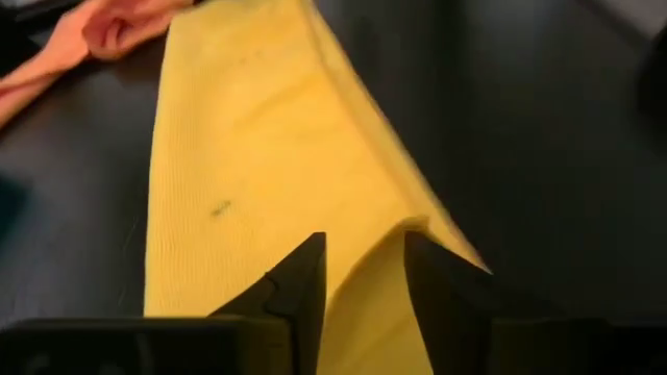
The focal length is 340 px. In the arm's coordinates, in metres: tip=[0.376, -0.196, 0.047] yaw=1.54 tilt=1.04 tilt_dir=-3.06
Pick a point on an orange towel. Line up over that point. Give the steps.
Orange towel: pixel (105, 26)
Spot straight below the gripper: (380, 301)
Error right in the image ~ -0.275 m
Error up in the image ~ 0.322 m
Image right, in the arm's axes = (cos(yaw), sin(yaw)) = (cos(1.54), sin(1.54)) = (0.031, 1.000)
Image up, in the arm's axes = (-sin(yaw), cos(yaw)) = (-1.000, 0.031)
Move = error right * image right + error up * image up = -0.275 * (0.031, 1.000) + 0.322 * (-1.000, 0.031) = (-0.331, -0.265) m
Target = tip + move = (0.376, -0.196) + (-0.331, -0.265) = (0.045, -0.461) m
Length of the move = sqrt((-0.331)**2 + (-0.265)**2) = 0.424 m
Lined up before moving (within 0.02 m)? 0.424 >= 0.02, so no
